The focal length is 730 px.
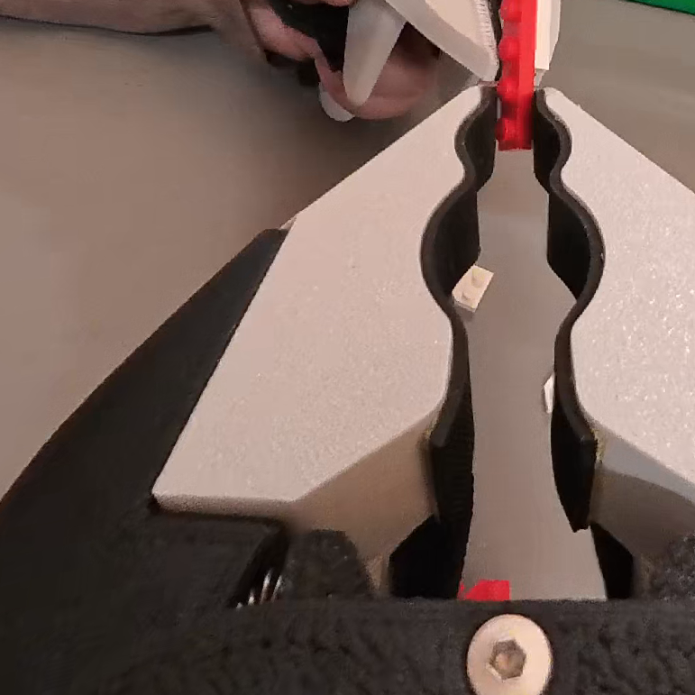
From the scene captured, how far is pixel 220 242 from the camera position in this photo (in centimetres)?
27.7

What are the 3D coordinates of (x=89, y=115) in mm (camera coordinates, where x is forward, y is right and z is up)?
(304, -100, 95)

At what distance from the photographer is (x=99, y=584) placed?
0.07m

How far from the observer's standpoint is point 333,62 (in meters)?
0.21

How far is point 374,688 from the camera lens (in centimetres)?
5.7

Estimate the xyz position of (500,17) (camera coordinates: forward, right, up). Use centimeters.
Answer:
(13.6, 3.0, 6.7)

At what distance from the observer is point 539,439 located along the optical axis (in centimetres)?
23.8

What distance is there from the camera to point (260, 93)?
30.8 centimetres

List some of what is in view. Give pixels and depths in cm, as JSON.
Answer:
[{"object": "table", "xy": [26, 230], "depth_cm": 28.2}]

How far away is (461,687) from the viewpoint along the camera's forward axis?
5.6cm

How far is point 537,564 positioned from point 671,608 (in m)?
0.18

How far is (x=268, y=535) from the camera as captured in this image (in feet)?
0.23
